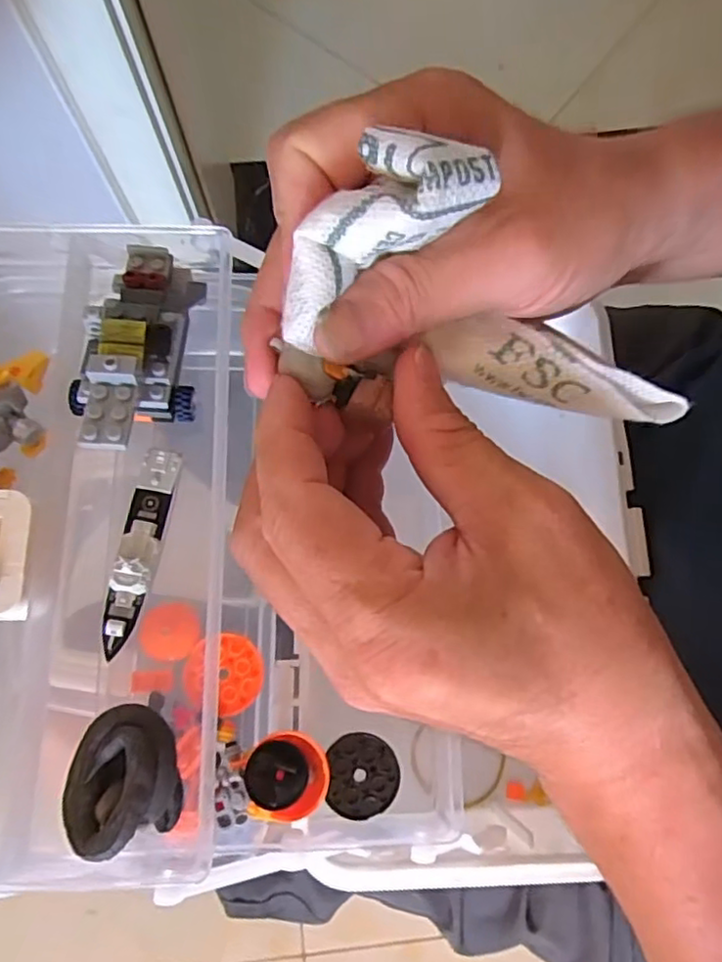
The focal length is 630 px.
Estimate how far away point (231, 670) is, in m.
0.25
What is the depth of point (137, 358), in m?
0.22
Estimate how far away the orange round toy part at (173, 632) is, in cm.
26.0
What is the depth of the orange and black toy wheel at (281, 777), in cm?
23.7
